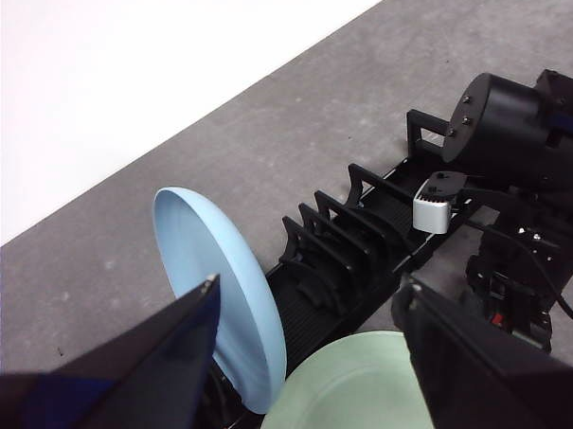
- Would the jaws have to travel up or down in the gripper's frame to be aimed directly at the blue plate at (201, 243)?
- down
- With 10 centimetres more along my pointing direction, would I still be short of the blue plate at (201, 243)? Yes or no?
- yes
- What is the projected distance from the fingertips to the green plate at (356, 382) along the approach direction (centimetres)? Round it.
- 19 centimetres
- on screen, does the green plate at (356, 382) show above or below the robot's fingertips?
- below
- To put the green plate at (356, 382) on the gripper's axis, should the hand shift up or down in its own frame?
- down
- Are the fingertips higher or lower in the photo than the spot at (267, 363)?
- higher
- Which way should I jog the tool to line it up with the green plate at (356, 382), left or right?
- right
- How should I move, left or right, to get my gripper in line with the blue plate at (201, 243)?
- left
